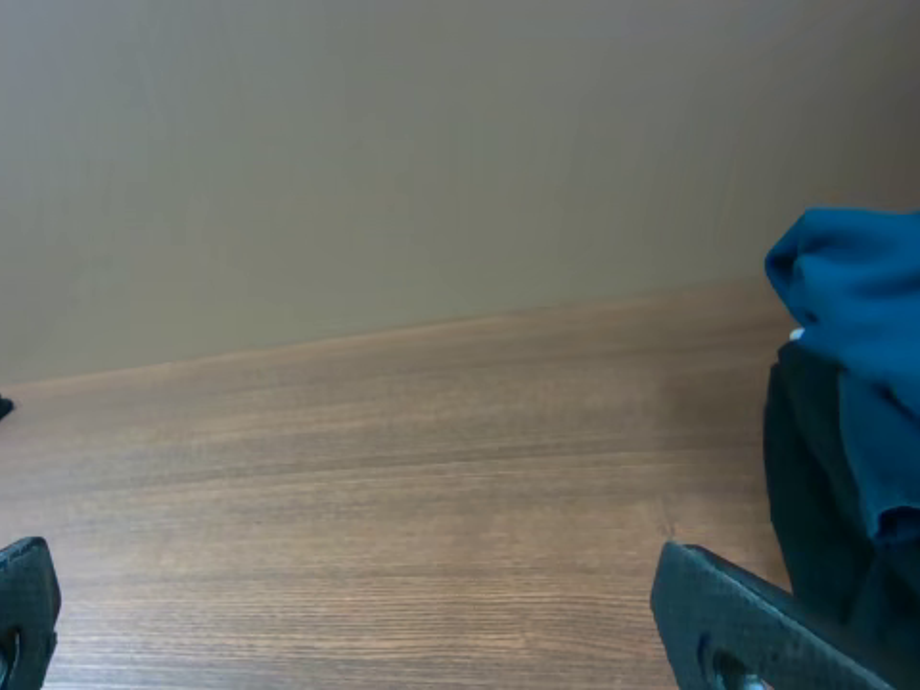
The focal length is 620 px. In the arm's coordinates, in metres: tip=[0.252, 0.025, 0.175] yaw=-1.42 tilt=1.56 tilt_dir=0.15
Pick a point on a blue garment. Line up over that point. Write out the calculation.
Blue garment: at (876, 275)
Spot straight below the gripper: below the image
Offset right in the image ≈ 0.224 m
Offset up in the image ≈ 0.202 m
Image right, in the arm's axes = (cos(yaw), sin(yaw)) = (cos(-1.42), sin(-1.42)) = (0.150, -0.989)
Image up, in the arm's axes = (-sin(yaw), cos(yaw)) = (0.989, 0.150)
Move = offset right × image right + offset up × image up = 0.224 × (0.150, -0.989) + 0.202 × (0.989, 0.150) = (0.233, -0.191) m
New position = tip + move = (0.252, 0.025) + (0.233, -0.191) = (0.485, -0.166) m
Length of the move = √(0.233² + (-0.191)²) = 0.301 m
Lined up before the move (within 0.02 m)? 0.301 ≥ 0.02, so no
